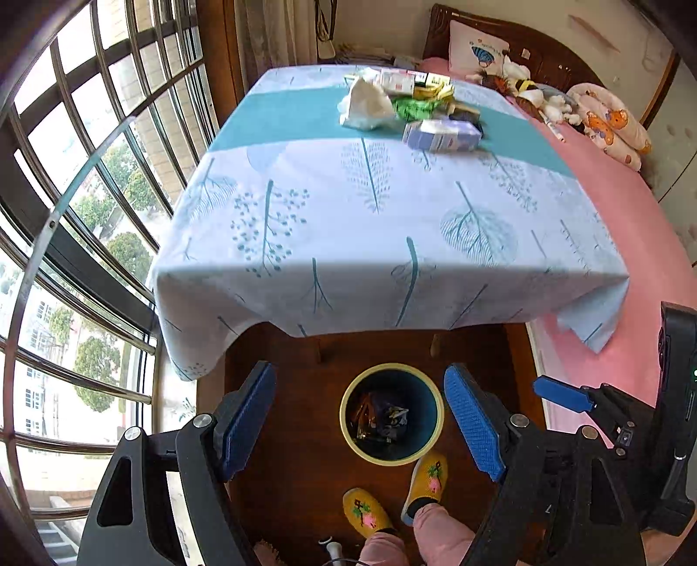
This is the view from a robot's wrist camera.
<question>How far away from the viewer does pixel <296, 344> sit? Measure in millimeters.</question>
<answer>833 millimeters</answer>
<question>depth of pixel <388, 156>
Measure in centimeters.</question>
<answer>30.2 centimeters</answer>
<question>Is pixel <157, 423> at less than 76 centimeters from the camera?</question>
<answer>Yes</answer>
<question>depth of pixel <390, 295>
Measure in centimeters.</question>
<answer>27.0 centimeters</answer>
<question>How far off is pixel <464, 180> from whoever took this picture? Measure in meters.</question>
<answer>0.295 meters</answer>
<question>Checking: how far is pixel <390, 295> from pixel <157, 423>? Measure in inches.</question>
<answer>22.1 inches</answer>
